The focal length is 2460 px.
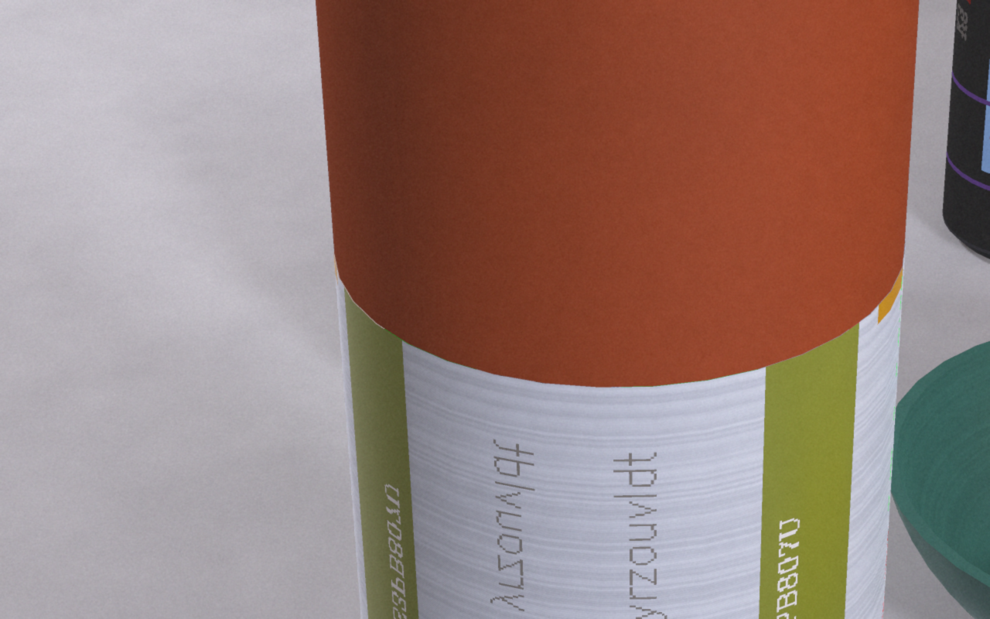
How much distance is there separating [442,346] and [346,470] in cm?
25.8

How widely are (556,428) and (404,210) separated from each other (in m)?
0.038

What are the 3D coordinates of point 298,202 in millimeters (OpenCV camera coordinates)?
(-58, -32, 727)

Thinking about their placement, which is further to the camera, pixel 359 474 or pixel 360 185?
pixel 359 474

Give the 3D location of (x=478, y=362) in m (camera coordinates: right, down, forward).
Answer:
(-0.002, 0.007, 0.349)

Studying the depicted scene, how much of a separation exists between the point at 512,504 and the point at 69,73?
1.594 ft

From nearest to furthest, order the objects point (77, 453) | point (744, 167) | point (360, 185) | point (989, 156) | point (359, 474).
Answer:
point (744, 167) < point (360, 185) < point (359, 474) < point (77, 453) < point (989, 156)

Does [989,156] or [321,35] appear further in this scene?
[989,156]

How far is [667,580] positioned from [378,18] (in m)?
0.094

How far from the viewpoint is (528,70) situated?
1.055ft

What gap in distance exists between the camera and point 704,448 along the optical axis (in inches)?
13.80

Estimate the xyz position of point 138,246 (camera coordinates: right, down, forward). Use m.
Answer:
(-0.102, -0.018, 0.707)

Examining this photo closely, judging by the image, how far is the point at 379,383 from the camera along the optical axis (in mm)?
367

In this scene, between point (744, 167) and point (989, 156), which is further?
point (989, 156)

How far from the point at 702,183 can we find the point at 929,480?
0.239 m

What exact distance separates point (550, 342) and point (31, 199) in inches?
16.55

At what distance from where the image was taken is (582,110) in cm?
32.3

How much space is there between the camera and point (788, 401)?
353mm

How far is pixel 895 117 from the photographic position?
348 millimetres

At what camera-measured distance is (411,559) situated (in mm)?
378

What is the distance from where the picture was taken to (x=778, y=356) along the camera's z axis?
34.8 centimetres

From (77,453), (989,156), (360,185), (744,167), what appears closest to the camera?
(744,167)

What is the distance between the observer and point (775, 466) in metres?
0.357
